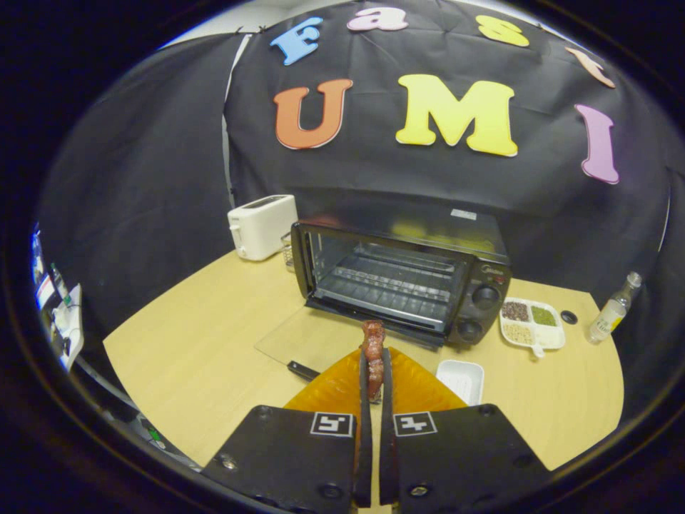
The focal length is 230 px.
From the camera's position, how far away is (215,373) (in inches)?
12.09

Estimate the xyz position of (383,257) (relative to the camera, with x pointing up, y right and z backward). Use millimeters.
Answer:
(-1, 94, -533)

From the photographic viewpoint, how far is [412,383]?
93 mm

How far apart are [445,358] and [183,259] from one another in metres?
0.896

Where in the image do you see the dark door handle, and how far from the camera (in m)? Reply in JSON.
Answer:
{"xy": [303, 370], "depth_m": 0.277}

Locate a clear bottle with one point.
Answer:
(613, 308)

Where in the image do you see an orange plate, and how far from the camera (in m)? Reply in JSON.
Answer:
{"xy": [413, 389], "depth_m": 0.088}

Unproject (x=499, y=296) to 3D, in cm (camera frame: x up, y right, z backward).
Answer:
(-5.9, 20.5, -25.4)

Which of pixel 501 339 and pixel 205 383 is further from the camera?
pixel 501 339

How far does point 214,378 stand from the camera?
29.7 centimetres

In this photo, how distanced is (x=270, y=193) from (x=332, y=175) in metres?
0.276

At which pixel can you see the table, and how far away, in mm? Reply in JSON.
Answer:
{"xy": [199, 350], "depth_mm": 352}

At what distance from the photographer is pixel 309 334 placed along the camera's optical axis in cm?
39.1

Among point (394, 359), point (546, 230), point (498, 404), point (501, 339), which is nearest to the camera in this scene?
point (394, 359)

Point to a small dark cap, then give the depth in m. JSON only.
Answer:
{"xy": [569, 317], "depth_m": 0.316}

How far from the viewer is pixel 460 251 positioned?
264 mm

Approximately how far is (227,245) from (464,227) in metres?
0.898

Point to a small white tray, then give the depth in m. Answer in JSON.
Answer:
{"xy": [462, 378], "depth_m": 0.256}

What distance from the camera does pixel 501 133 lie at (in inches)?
17.15

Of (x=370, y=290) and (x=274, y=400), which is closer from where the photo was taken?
(x=274, y=400)

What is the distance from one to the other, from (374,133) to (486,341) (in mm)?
665

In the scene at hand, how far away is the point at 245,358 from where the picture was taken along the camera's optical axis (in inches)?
13.59

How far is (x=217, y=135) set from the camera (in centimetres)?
71.4
